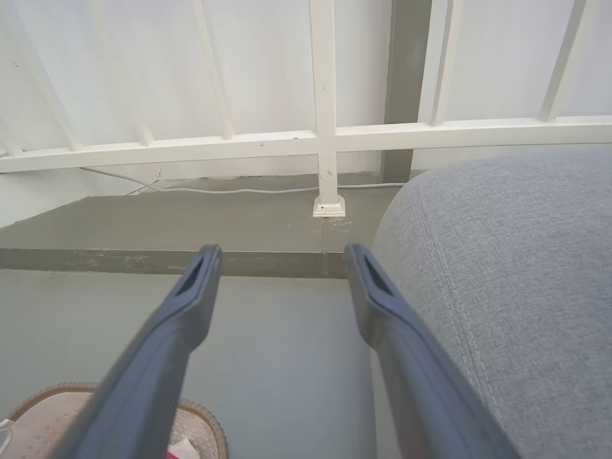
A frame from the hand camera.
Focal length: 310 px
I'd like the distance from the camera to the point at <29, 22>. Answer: 64.3 centimeters
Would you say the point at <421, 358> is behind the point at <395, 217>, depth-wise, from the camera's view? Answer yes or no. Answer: no
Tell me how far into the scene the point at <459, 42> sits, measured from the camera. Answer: 70.5 centimeters
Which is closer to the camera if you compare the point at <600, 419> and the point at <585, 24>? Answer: the point at <600, 419>
